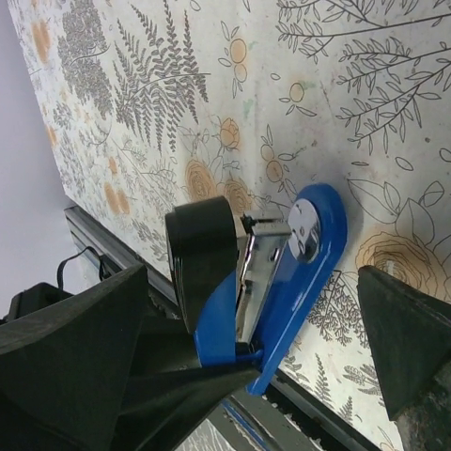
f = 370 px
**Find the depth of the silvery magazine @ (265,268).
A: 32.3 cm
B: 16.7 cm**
B

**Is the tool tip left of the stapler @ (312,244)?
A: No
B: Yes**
B

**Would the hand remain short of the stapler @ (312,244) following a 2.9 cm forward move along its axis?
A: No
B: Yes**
A

